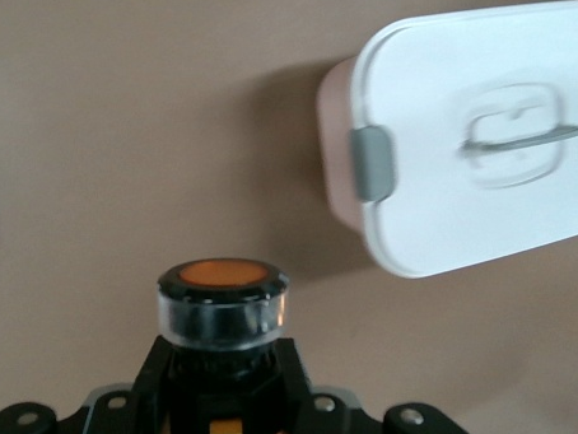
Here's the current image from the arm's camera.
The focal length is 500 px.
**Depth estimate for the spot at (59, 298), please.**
The camera is 51 centimeters from the spot at (59, 298).

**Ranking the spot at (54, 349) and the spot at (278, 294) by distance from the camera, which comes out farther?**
Looks like the spot at (54, 349).

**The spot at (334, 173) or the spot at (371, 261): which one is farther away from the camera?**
The spot at (371, 261) is the more distant one.

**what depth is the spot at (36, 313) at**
Depth: 51 centimeters.

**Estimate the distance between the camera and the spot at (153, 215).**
53 centimeters.

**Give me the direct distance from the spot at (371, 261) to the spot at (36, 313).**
The distance is about 39 centimeters.

